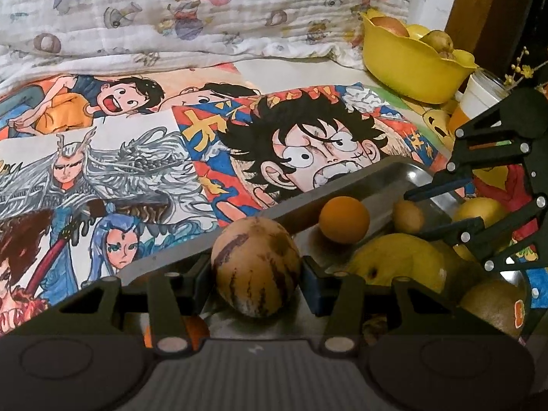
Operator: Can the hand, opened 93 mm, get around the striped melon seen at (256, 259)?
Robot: Yes
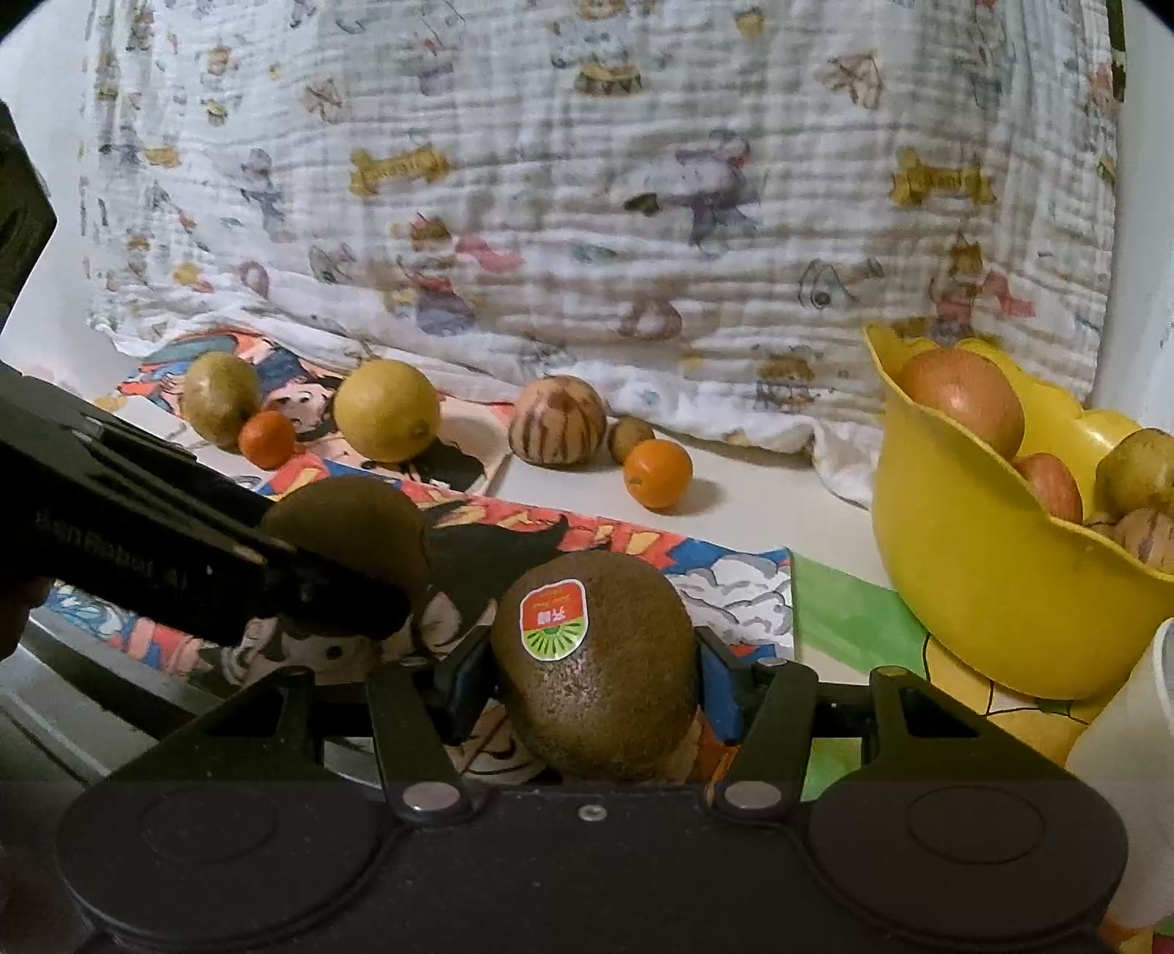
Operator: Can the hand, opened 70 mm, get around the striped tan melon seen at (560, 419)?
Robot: Yes
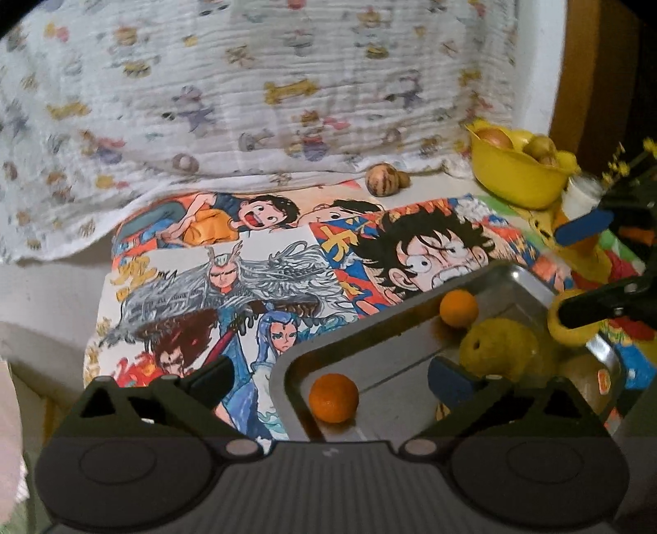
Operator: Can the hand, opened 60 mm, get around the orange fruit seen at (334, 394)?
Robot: Yes
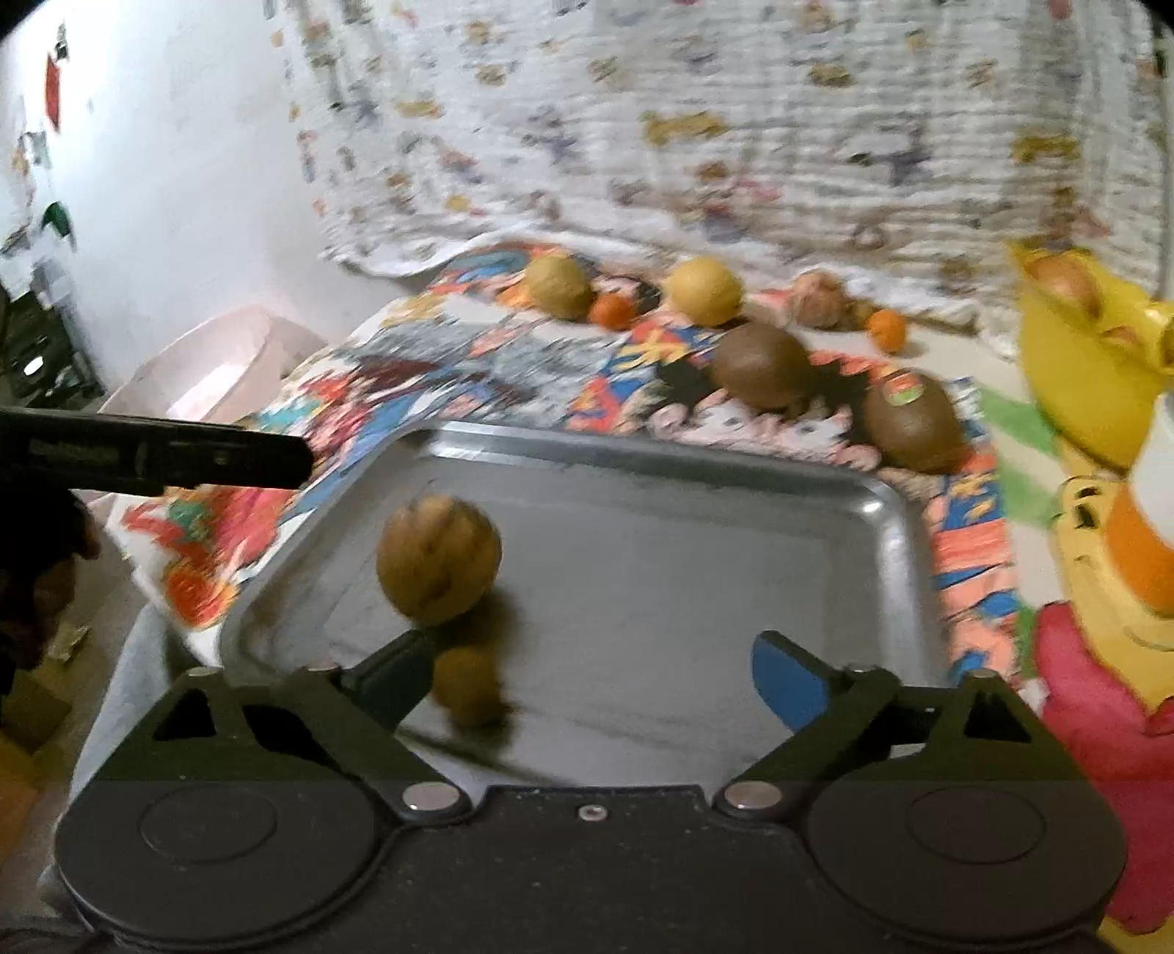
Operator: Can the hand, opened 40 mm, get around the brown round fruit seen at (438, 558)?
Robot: No
